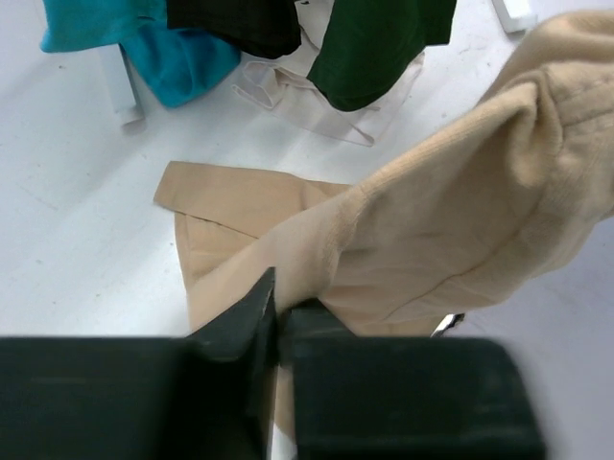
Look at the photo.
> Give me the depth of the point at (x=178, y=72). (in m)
Around 0.468 m.
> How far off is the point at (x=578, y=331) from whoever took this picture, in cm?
Around 39.1 cm.
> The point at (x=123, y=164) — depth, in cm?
Around 45.2 cm.
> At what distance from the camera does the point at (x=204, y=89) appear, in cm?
Around 46.4 cm.
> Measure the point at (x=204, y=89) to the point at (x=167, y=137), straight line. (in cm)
Around 7.5 cm.
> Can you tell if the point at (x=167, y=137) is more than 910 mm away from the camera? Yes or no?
No.
